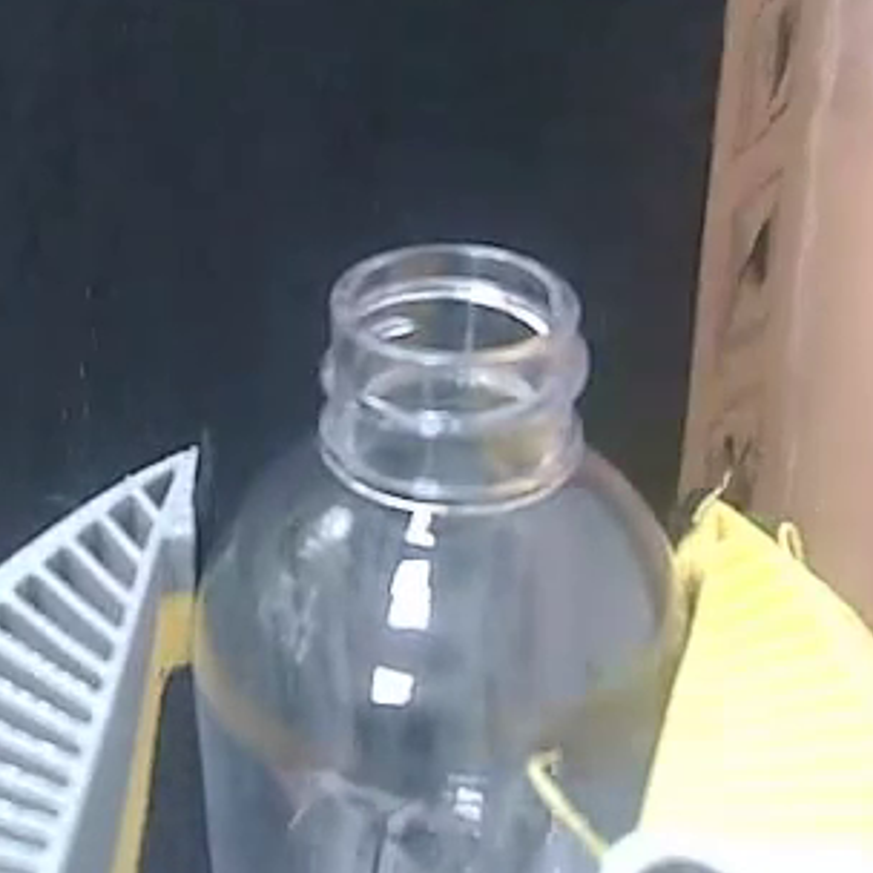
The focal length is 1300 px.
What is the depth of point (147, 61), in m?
0.231
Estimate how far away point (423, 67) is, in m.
0.234
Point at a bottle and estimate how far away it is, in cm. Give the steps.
Position in the image: (437, 598)
Edge pixels: (199, 630), (679, 630)
Size in pixels = 679 − 199 = 480 px
True size ≈ 4.2 cm
Depth = focal length × true size ÷ size in pixels = 1300 × 4.2 ÷ 480 = 11.4 cm
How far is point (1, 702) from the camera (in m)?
0.096
